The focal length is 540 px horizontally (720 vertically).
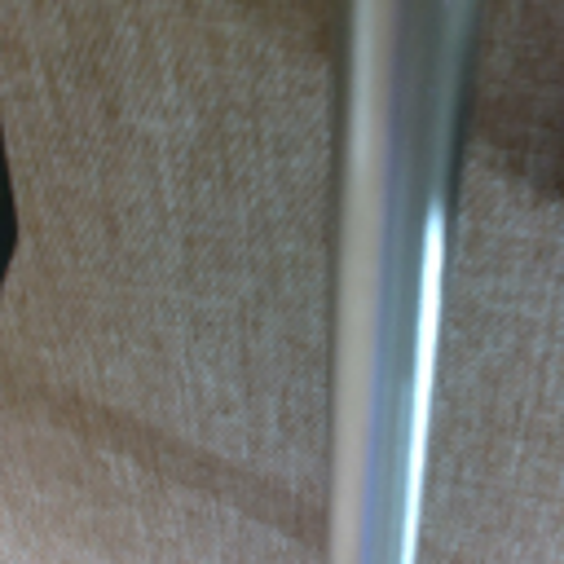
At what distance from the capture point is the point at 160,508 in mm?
105

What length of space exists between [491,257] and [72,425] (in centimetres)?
7.4

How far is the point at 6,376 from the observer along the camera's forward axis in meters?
0.096

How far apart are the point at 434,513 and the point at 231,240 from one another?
5.1 cm

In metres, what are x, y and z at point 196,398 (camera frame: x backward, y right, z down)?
(-0.090, -0.014, 0.015)

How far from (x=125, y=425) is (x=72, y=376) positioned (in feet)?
0.036

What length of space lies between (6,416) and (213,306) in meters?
0.048

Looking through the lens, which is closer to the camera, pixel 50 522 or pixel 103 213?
pixel 103 213

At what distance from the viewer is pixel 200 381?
88 millimetres

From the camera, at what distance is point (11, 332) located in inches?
3.59

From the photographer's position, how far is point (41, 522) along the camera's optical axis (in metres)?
0.114

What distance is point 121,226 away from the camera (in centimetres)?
7.8

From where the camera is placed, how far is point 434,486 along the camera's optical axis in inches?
3.57

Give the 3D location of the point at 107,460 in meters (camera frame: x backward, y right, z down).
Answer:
(-0.101, -0.032, 0.025)

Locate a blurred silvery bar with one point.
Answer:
(398, 288)

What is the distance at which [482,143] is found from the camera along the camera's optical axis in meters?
0.065
